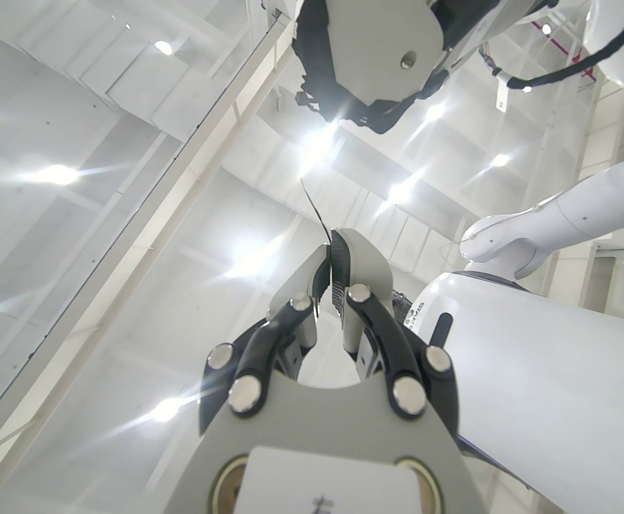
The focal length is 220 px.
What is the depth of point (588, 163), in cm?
483.7
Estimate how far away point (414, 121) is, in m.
4.811
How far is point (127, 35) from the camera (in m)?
4.192
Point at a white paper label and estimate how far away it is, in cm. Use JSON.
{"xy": [280, 481], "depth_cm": 4.5}
